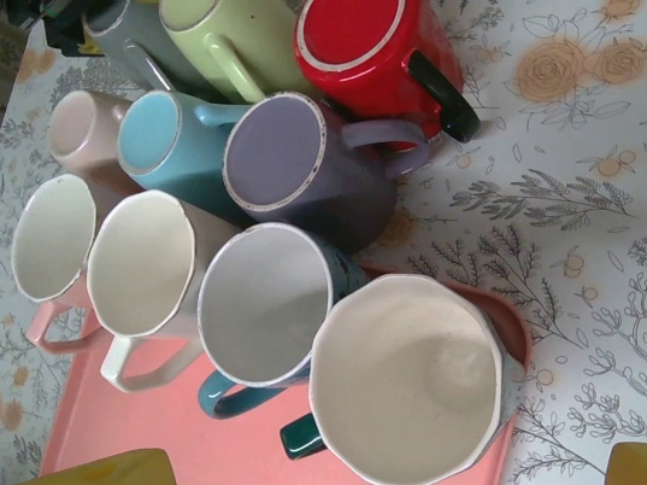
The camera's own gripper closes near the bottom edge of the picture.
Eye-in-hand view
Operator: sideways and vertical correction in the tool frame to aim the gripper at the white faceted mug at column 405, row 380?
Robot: To center the white faceted mug at column 405, row 380 on the tool axis, the gripper moves 1.1 centimetres to the right and 7.5 centimetres down.
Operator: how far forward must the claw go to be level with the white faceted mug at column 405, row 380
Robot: Only counting the approach direction, the white faceted mug at column 405, row 380 is forward of the fingertip plane by 13.2 centimetres.
